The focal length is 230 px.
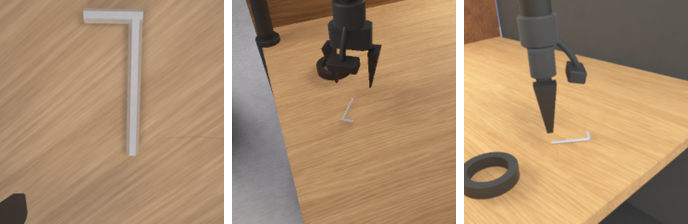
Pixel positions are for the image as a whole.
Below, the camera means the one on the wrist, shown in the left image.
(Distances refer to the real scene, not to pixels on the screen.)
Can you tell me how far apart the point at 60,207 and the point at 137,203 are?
54 millimetres

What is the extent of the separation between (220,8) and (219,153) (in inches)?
3.54

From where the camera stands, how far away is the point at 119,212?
0.16 metres

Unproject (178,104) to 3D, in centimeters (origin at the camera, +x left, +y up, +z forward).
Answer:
(-4.2, 0.5, 14.5)

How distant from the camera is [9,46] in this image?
14.4cm

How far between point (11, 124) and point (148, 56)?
0.10m

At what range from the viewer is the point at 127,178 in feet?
0.52

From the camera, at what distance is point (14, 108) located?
15.2cm

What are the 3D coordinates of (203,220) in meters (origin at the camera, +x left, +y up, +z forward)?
(-0.065, -0.077, 0.161)

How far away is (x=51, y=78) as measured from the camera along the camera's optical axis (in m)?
0.15

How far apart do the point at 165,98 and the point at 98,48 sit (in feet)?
0.17

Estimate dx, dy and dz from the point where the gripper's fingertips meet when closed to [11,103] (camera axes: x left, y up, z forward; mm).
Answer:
(70, 45, 50)

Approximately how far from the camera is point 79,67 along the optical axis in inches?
5.68

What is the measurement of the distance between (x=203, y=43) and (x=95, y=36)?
65 millimetres

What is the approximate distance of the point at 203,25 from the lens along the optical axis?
0.13 meters

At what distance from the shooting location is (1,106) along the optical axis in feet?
0.50

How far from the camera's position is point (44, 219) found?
168 mm

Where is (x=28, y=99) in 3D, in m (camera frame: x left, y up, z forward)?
(0.053, 0.008, 0.151)

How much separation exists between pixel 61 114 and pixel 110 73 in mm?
41
